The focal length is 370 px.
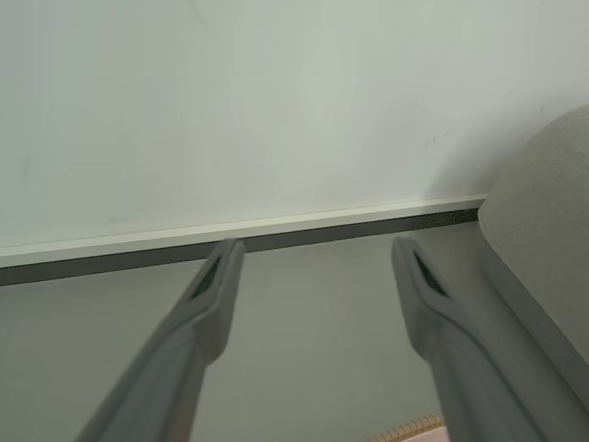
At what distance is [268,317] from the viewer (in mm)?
534

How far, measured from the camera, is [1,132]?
390 millimetres

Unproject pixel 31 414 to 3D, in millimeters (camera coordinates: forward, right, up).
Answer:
(407, -294, -217)

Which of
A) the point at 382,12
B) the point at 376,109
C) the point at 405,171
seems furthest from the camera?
the point at 405,171

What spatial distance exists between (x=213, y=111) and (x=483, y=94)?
39.8cm

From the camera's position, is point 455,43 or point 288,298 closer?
point 455,43

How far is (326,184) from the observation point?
572 mm

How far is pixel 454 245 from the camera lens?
685mm

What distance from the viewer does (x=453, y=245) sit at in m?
0.685

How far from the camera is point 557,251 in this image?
443 millimetres

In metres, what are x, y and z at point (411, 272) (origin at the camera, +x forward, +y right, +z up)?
(0.086, 0.028, -0.012)

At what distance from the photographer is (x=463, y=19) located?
44.5cm

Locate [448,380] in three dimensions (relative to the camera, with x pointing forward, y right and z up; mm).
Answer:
(66, 28, -29)

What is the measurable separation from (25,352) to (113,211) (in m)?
0.203

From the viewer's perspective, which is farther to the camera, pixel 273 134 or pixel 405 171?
pixel 405 171

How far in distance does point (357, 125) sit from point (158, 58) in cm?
26.5

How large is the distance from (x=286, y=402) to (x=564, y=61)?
64.0 centimetres

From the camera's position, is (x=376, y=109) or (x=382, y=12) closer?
(x=382, y=12)

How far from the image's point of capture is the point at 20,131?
1.292 ft

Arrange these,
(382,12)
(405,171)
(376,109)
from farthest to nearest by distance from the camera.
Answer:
1. (405,171)
2. (376,109)
3. (382,12)

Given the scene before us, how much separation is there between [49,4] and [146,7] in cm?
8.3

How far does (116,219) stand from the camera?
50.7 cm

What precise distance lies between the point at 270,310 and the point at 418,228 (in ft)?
1.121
